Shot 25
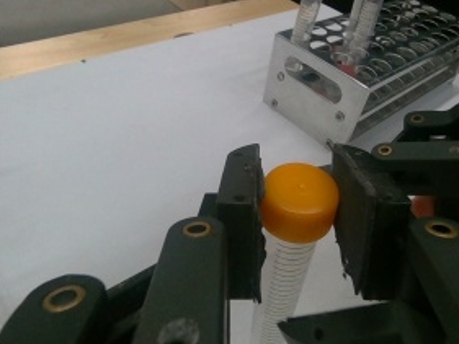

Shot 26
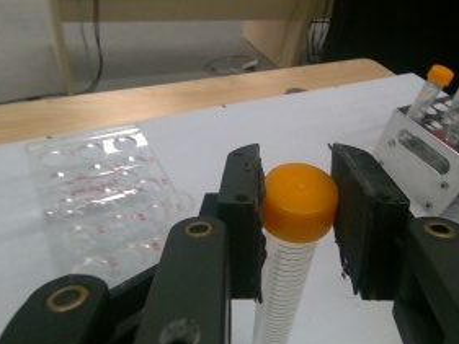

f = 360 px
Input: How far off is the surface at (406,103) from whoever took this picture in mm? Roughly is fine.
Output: 530 mm
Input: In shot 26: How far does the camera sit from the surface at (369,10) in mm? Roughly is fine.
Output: 1318 mm
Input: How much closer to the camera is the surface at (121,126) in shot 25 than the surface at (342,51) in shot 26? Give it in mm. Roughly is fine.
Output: 1189 mm
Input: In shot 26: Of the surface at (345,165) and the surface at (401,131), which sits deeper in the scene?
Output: the surface at (401,131)
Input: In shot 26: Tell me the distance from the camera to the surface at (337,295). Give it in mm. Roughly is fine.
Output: 275 mm
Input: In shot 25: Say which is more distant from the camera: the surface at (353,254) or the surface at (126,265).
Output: the surface at (126,265)
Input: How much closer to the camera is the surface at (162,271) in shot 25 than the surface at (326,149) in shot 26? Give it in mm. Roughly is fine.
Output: 354 mm
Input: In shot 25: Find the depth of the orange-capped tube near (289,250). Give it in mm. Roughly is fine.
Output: 100 mm
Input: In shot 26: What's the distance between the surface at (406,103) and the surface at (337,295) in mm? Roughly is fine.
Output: 379 mm
